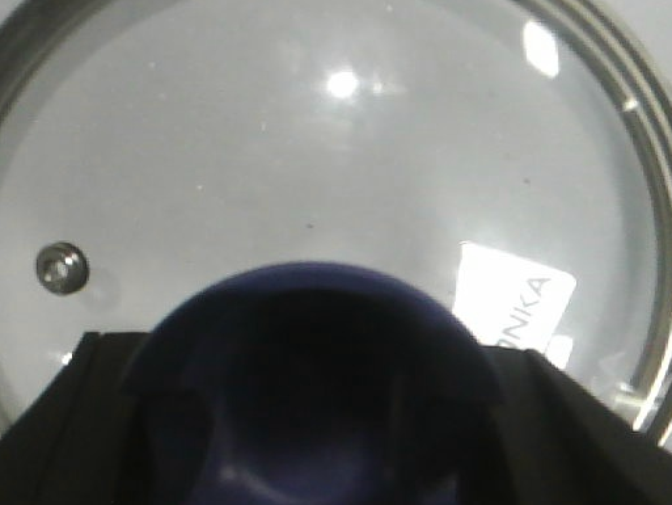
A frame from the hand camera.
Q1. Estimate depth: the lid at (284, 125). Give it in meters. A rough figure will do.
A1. Approx. 0.14 meters

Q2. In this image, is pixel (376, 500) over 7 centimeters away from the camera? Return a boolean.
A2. True

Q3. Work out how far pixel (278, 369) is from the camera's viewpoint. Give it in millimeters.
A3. Approx. 99 millimeters

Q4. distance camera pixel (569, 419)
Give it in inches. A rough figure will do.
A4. Approx. 4 inches

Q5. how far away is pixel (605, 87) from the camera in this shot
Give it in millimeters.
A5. Approx. 143 millimeters

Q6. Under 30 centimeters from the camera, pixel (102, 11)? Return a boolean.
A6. True

